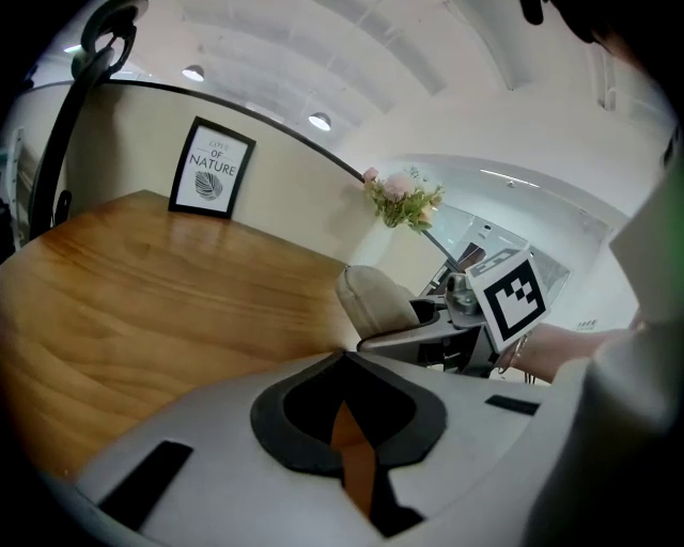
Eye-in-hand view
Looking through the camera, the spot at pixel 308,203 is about 17 inches away.
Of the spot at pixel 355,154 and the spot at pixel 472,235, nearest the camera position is the spot at pixel 472,235.
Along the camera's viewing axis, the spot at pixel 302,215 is 17 inches out.
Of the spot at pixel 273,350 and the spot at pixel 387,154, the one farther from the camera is the spot at pixel 387,154.
